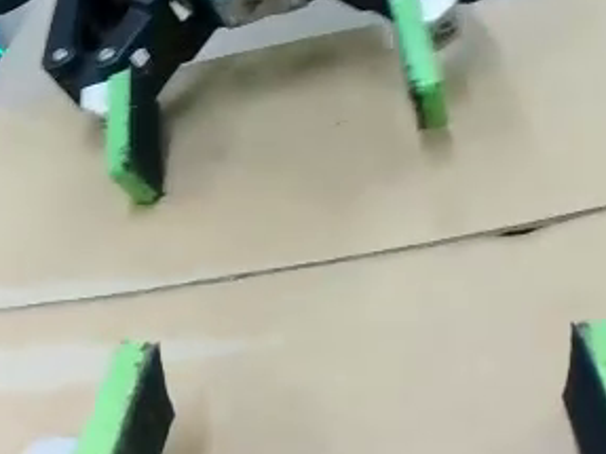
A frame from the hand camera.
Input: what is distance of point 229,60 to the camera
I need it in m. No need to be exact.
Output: 0.30m
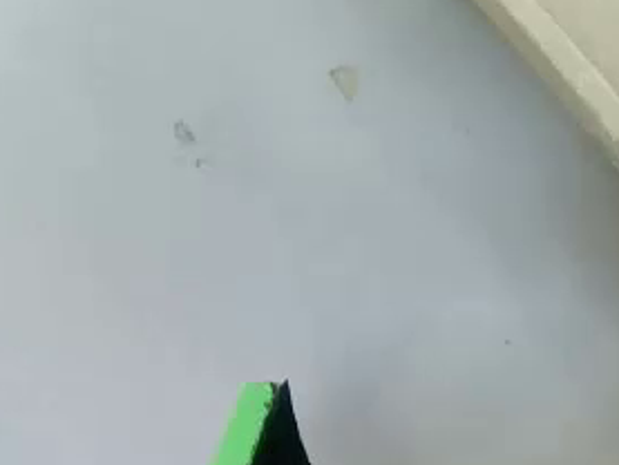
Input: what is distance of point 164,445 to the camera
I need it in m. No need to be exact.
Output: 0.28m
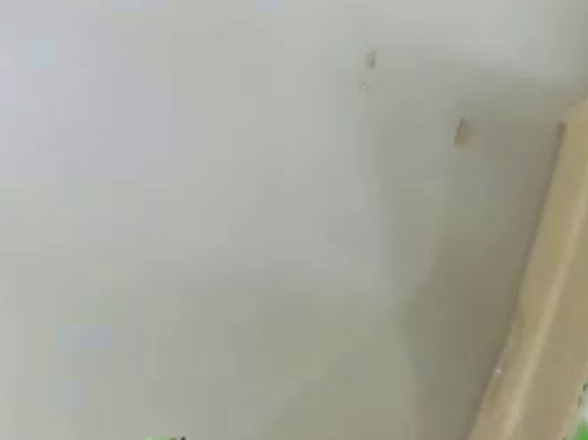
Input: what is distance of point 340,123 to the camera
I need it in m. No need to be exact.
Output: 0.32m
